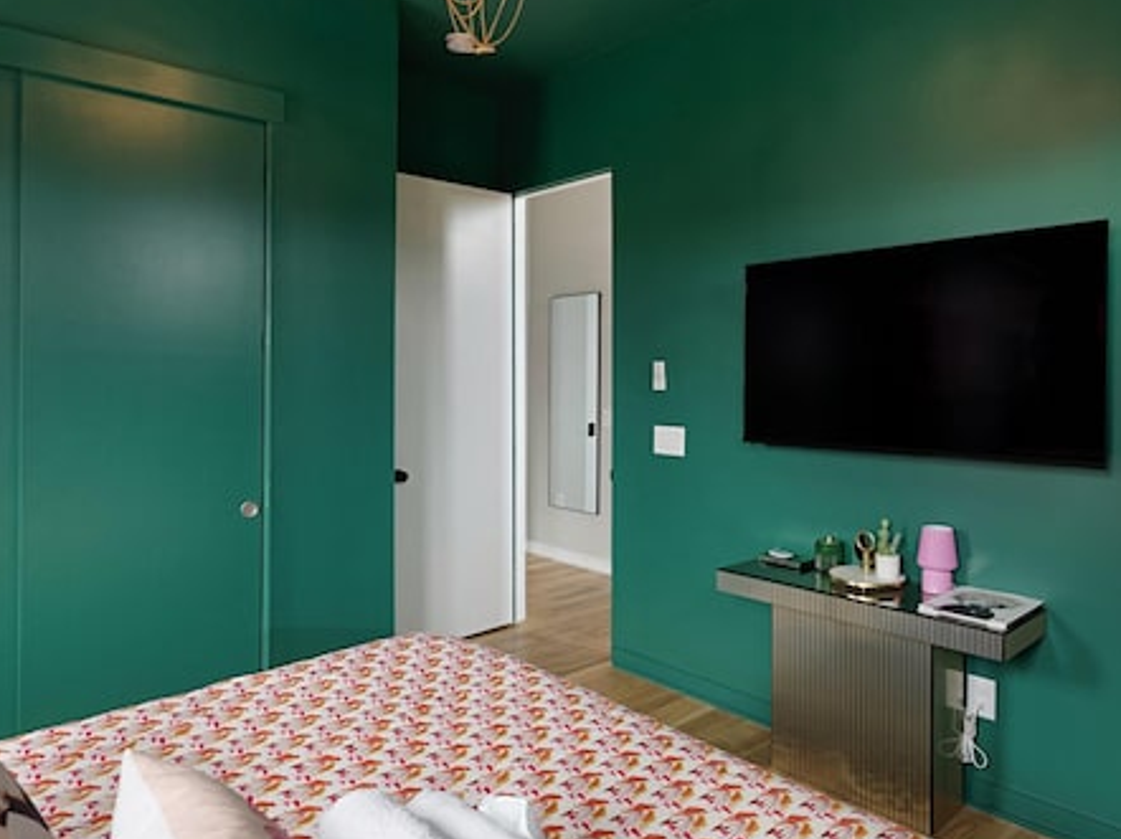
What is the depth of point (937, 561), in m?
2.46
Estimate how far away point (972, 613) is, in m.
2.29
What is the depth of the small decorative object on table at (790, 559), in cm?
287.9
